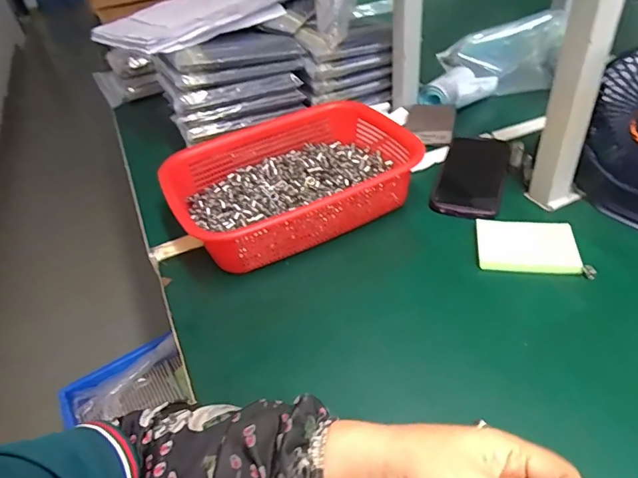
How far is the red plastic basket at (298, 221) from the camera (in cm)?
56.1
